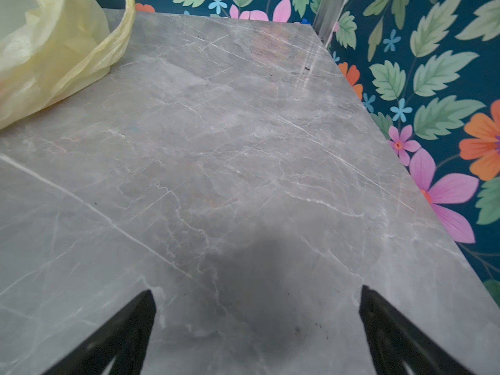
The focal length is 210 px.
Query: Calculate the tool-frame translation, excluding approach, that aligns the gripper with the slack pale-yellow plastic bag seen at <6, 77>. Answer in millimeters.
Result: left by 190, then up by 84
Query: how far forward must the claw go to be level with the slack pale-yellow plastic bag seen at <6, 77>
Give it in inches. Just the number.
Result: 4.5
